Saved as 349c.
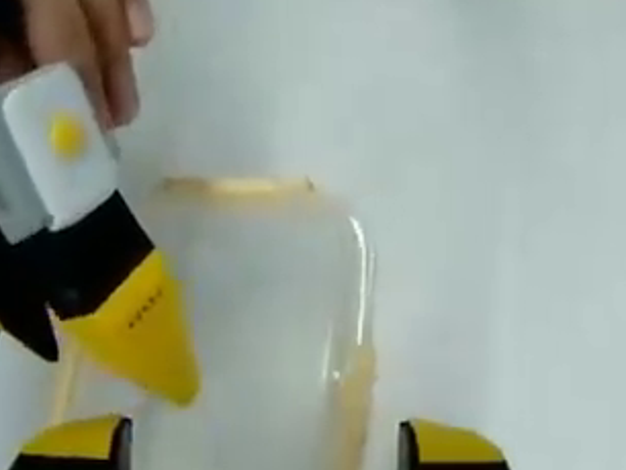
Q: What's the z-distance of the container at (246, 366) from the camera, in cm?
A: 21.2 cm
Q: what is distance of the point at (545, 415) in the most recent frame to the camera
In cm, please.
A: 18.2 cm
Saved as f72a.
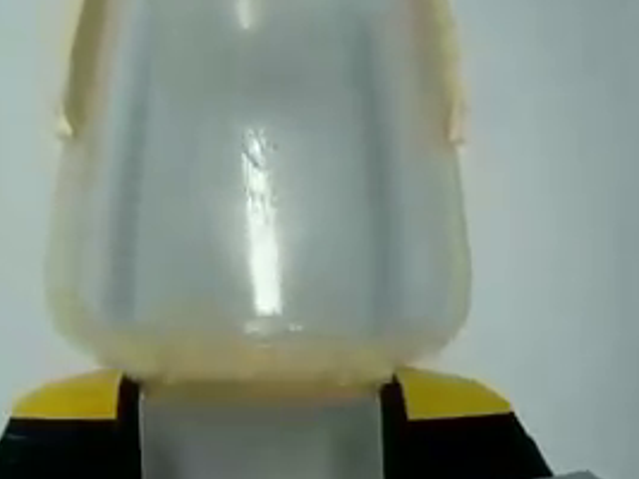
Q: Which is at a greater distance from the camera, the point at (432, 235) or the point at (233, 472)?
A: the point at (432, 235)
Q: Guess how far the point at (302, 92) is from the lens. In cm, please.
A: 19.8 cm
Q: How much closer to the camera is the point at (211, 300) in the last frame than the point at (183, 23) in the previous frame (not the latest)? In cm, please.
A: 16.1 cm
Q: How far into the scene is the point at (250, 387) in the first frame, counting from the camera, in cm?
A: 20.7 cm
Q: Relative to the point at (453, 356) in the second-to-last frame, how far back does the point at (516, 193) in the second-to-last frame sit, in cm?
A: 3.2 cm
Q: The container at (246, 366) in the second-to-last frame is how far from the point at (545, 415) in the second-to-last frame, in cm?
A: 15.7 cm
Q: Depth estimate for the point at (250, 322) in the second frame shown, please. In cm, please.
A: 17.9 cm
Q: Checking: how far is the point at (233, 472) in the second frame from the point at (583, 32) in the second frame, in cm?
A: 27.6 cm
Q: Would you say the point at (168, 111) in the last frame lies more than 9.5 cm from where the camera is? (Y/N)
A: Y
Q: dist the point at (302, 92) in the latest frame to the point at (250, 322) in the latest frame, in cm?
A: 9.3 cm
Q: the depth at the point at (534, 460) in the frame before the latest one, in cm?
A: 17.3 cm
